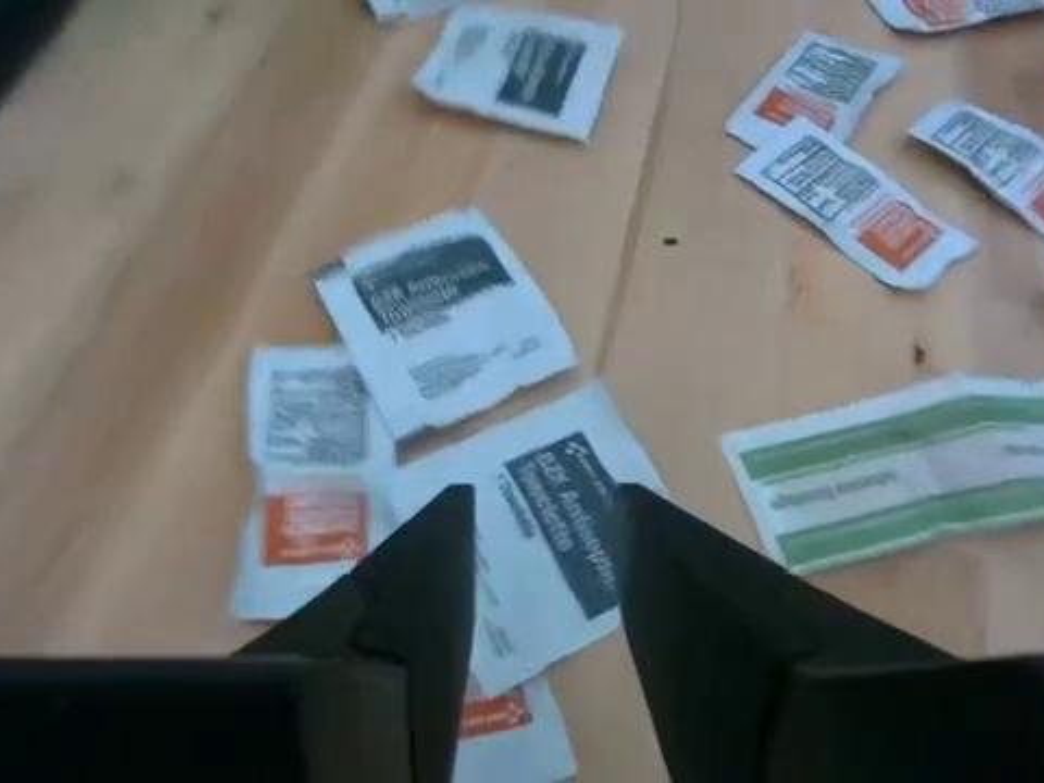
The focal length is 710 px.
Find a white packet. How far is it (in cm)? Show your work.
Location: (805, 166)
Edges: (767, 141), (942, 271)
Apparent size = √((942 - 767)² + (271 - 141)²) = 218 px
Actual size ≈ 6.1 cm
Depth = focal length × actual size / apparent size = 710 × 6.1 / 218 = 19.9 cm
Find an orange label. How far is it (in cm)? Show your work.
Location: (316, 520)
Edges: (266, 527), (366, 527)
Apparent size = 366 - 266 = 100 px
Actual size ≈ 2.1 cm
Depth = focal length × actual size / apparent size = 710 × 2.1 / 100 = 14.9 cm
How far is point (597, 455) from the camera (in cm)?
16.0
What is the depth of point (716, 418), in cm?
16.5
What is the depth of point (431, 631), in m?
0.067
